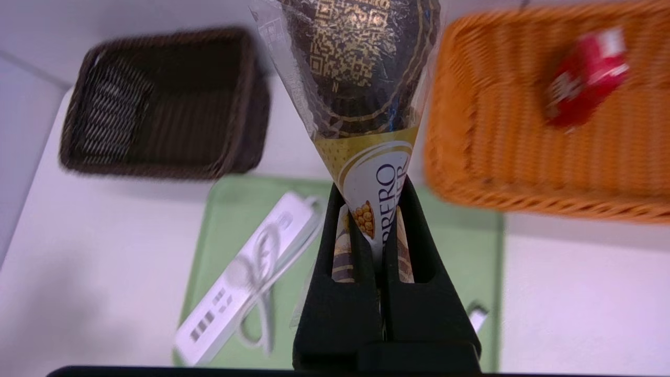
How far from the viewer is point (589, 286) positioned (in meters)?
0.323

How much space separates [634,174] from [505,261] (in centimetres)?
14.9

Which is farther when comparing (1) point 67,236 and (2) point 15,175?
(2) point 15,175

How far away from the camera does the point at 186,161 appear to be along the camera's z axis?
0.514 m

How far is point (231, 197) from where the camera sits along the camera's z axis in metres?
0.478

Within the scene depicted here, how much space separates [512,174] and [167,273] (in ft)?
1.541

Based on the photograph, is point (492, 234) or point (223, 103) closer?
point (492, 234)

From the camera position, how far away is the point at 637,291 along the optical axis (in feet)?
1.019

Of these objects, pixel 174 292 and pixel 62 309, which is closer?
pixel 174 292

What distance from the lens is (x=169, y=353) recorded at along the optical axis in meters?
0.450

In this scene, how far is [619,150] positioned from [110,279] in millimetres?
682

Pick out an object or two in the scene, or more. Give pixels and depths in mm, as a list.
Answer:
- white table (93, 252): 543 mm
- dark brown basket (163, 104): 562 mm
- red carton (587, 76): 281 mm
- green tray (230, 209): 474 mm
- orange basket (533, 131): 368 mm
- white power strip (246, 283): 386 mm

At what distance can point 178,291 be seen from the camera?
471 mm

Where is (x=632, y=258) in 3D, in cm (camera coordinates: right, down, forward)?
(27.8, 6.4, 31.8)

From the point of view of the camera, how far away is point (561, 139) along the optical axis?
1.173 ft

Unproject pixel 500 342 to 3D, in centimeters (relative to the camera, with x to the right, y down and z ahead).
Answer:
(16.1, 15.0, 33.3)

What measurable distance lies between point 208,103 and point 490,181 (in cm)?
42.2

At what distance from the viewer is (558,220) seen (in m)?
0.345
